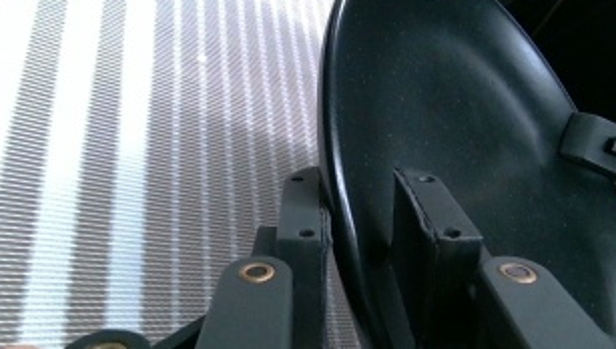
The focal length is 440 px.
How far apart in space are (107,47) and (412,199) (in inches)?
5.92

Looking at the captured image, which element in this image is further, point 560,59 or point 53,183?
point 560,59

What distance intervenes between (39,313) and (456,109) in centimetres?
17.5

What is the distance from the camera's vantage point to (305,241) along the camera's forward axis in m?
0.08

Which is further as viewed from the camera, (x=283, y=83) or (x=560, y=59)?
(x=560, y=59)

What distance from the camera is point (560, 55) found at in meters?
1.40

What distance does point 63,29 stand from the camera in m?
0.17

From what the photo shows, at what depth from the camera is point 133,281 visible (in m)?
0.15

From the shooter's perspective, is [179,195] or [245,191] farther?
[245,191]

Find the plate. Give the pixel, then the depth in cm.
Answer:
(456, 141), 18.9 cm

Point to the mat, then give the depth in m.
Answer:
(97, 121), 0.164 m

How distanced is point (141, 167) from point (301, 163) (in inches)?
3.40

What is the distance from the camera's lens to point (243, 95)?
222mm

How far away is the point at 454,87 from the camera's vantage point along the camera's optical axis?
19.9 cm

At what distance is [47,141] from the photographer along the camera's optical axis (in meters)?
0.15

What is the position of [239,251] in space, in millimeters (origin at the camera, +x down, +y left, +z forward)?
(32, 28, 181)

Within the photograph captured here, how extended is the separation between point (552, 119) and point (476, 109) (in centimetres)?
4.9

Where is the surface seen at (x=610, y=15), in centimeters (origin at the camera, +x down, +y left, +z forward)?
(-48.7, -92.3, 129.6)

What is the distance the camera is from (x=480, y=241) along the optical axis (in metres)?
0.07
